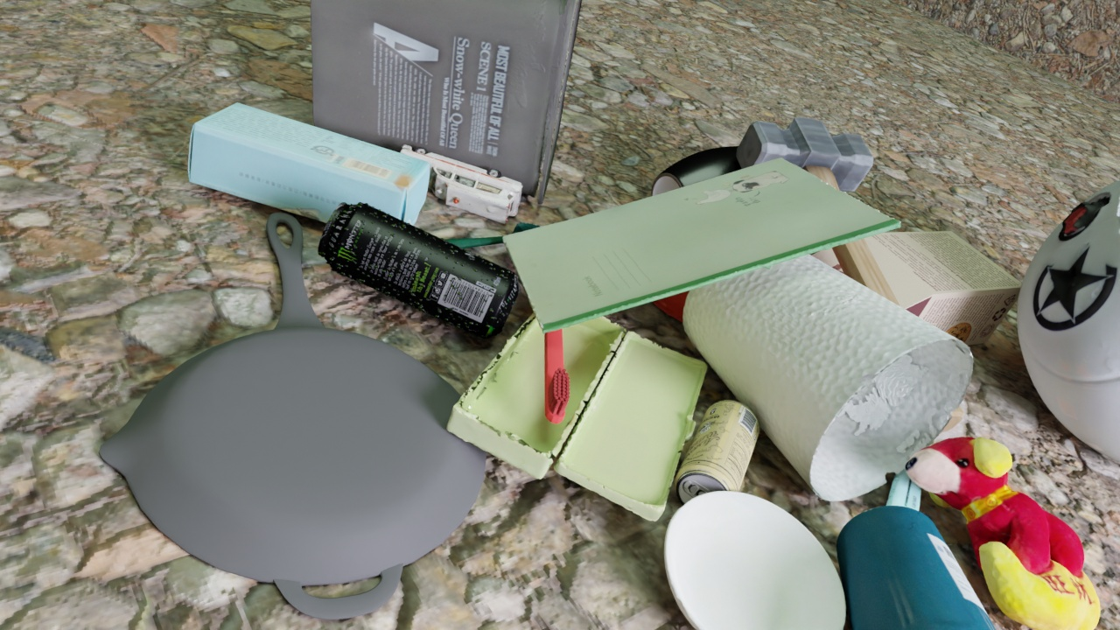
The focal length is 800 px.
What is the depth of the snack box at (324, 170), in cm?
64.6
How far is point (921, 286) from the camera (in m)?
0.709
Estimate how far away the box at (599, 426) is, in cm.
52.8
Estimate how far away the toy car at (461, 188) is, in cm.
71.7
